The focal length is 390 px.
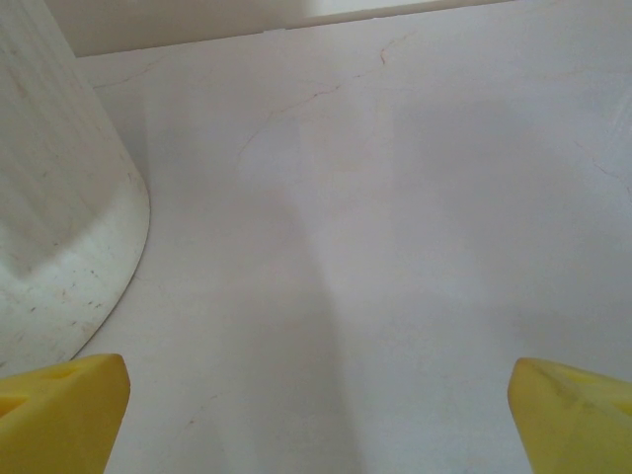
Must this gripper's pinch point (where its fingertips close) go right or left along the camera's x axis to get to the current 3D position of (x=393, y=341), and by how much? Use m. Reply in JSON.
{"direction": "right", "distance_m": 0.032}

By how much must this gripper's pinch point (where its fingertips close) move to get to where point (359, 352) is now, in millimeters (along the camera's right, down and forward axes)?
(18, 14, 68)

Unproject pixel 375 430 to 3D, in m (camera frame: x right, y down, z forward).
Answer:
(0.023, 0.071, 0.143)

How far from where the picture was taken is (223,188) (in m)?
0.241

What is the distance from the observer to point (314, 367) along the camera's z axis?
161 mm

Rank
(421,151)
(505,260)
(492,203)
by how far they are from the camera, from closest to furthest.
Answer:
(505,260)
(492,203)
(421,151)

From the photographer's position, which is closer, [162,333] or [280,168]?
[162,333]

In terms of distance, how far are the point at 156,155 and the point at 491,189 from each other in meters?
0.219

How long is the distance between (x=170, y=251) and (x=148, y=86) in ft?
0.657

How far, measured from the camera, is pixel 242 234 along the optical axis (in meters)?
0.214

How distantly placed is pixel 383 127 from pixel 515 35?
0.508 ft

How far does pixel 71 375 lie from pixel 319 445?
0.096 m

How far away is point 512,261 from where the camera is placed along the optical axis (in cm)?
17.9

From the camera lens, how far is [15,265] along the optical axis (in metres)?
0.144

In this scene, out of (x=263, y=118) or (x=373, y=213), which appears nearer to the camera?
(x=373, y=213)

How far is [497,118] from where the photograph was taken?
0.250 meters

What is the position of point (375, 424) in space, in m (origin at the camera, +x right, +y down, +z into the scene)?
(0.023, 0.070, 0.144)

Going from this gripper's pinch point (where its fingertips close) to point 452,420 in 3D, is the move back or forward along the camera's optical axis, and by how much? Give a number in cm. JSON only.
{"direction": "forward", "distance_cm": 4.7}

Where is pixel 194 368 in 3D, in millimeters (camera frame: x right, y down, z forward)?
(-52, 58, 169)

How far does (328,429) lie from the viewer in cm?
14.5

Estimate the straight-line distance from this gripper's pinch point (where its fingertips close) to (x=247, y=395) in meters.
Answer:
0.076

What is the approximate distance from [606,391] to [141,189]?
23.0 centimetres

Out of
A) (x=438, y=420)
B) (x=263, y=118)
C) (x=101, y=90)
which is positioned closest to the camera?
(x=438, y=420)

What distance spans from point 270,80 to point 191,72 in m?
0.082

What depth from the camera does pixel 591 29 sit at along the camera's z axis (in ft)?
0.976

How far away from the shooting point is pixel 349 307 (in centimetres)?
17.6
